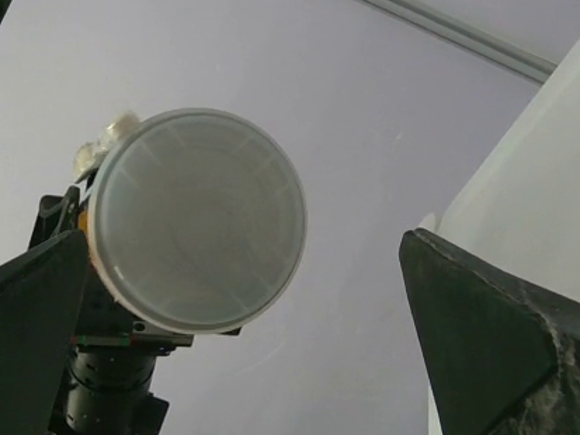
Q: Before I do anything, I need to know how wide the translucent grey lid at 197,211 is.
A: roughly 2.5 in
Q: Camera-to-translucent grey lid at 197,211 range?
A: roughly 6.3 in
